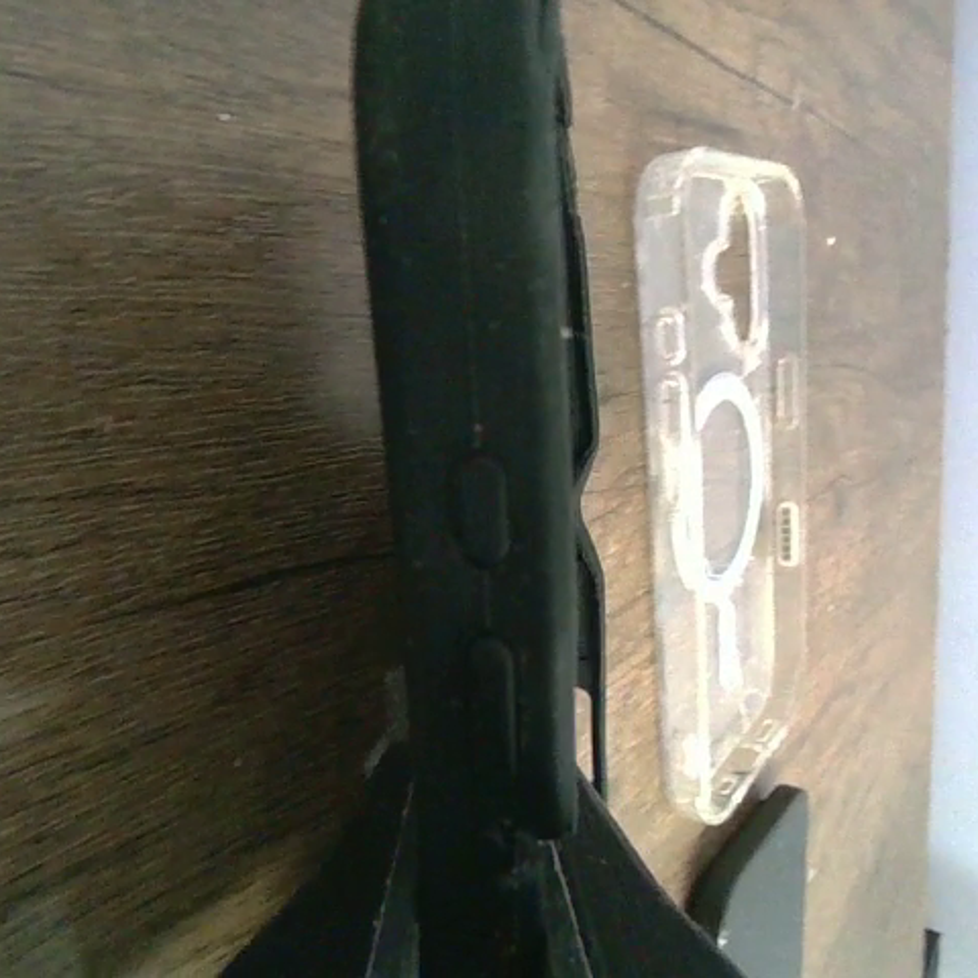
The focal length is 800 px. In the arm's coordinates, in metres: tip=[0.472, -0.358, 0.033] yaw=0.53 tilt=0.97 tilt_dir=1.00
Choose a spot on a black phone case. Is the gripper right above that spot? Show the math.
Black phone case: pixel (473, 408)
Spot straight below the gripper: (360, 751)
Gap right in the picture ~ -0.034 m, ignoring height (the point only appears right of the landing spot because of the viewpoint)
Gap up in the picture ~ 0.042 m
Picture right, in the arm's axes = (cos(yaw), sin(yaw)) = (cos(0.53), sin(0.53)) = (0.863, 0.506)
Picture up, in the arm's axes = (-sin(yaw), cos(yaw)) = (-0.506, 0.863)
Move = gap right * picture right + gap up * picture up = -0.034 * (0.863, 0.506) + 0.042 * (-0.506, 0.863) = (-0.051, 0.019) m
New position = tip + move = (0.472, -0.358) + (-0.051, 0.019) = (0.421, -0.339) m
Length of the move = sqrt((-0.051)**2 + 0.019**2) = 0.054 m
Lined up (within 0.02 m)? 0.054 >= 0.02, so no
